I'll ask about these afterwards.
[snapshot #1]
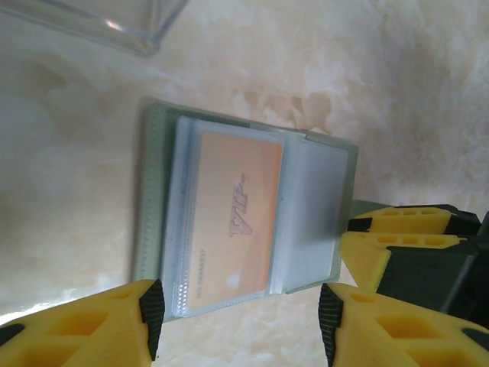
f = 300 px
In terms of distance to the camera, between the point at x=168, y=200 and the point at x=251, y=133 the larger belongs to the point at x=251, y=133.
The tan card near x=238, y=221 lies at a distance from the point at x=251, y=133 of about 4.8 cm.
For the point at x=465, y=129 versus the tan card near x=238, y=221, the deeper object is the point at x=465, y=129.
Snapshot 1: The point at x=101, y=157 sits 12.4 cm from the camera.
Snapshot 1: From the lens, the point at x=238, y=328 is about 18.3 cm away.
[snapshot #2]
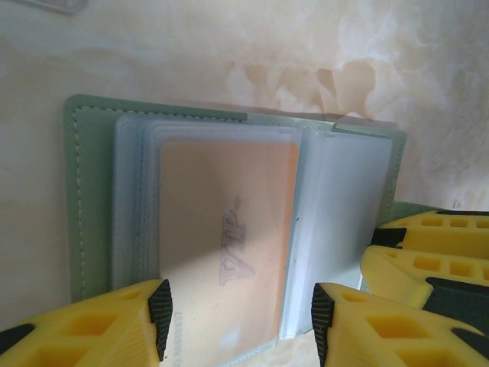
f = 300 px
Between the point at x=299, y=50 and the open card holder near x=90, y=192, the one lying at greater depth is the point at x=299, y=50.
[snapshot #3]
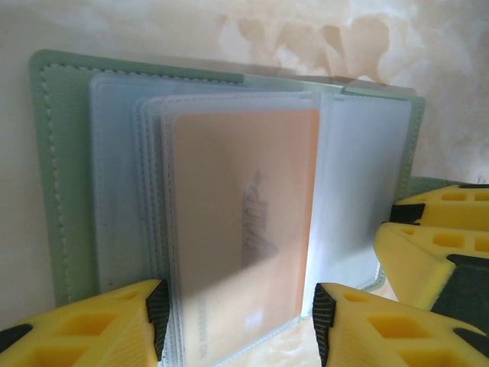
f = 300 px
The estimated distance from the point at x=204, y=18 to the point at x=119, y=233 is 6.9 cm.
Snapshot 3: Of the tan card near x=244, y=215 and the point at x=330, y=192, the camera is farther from the point at x=330, y=192.
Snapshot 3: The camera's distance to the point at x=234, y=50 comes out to 9.6 cm.
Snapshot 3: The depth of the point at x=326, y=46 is 11.4 cm.
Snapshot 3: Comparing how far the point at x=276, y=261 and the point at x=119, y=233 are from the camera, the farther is the point at x=276, y=261.
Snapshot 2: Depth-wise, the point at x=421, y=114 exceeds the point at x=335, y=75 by 4.5 cm.
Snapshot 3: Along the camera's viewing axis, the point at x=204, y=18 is 8.9 cm out.
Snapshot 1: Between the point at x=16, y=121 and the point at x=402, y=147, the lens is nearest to the point at x=16, y=121.
